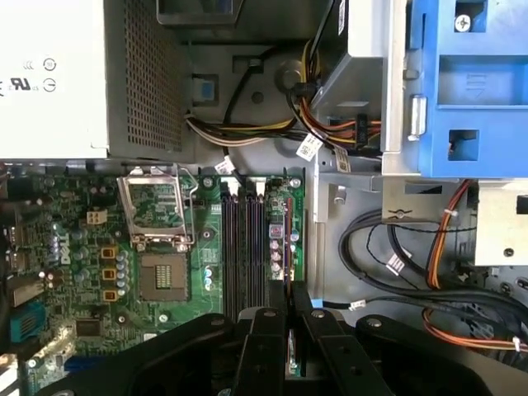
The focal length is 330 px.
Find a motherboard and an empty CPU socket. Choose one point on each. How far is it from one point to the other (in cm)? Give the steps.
Motherboard: pixel (74, 264), depth ≈ 27.5 cm
Empty CPU socket: pixel (164, 277), depth ≈ 27.5 cm
Offset in the image plane ≈ 7.8 cm
Depth offset = 27.5 − 27.5 = 0.0 cm
Total distance = √(offset in the image plane² + depth offset²) = √(7.8² + 0.0²) = 7.8 cm
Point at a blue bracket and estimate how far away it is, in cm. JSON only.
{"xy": [465, 82], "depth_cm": 11.6}
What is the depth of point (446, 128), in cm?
11.2
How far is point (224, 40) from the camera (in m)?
0.262
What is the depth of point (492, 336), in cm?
25.4
